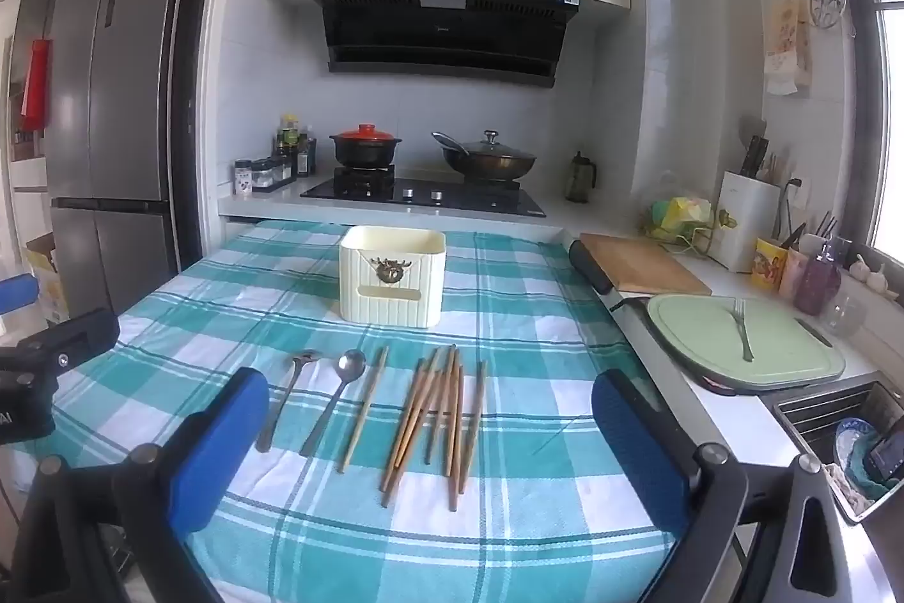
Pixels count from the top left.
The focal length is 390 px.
After a horizontal flip (left swapped with right), which half of the image would the part of the wooden board @ x=635, y=265 be in, left or right? Return JSON. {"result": "left"}
After exchanging the two side halves of this picture, would the left half contain the part of the wooden board @ x=635, y=265? Return JSON. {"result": "yes"}
